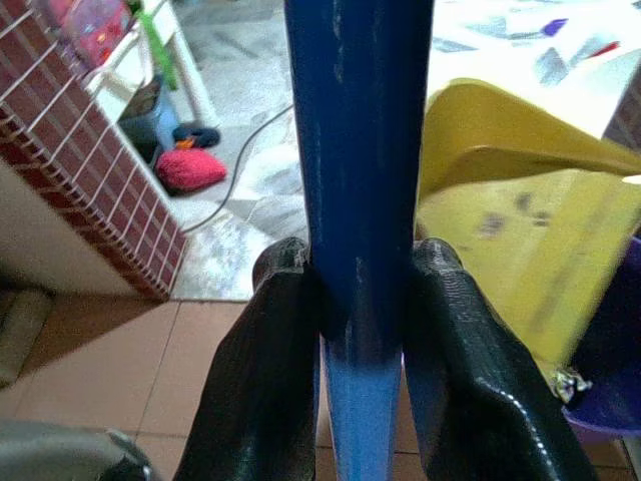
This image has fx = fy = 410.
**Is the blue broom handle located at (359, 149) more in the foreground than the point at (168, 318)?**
yep

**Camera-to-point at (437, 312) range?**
roughly 2.7 inches

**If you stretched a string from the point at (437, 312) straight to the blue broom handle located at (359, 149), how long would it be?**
roughly 1.2 inches

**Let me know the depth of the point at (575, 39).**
roughly 52.7 inches

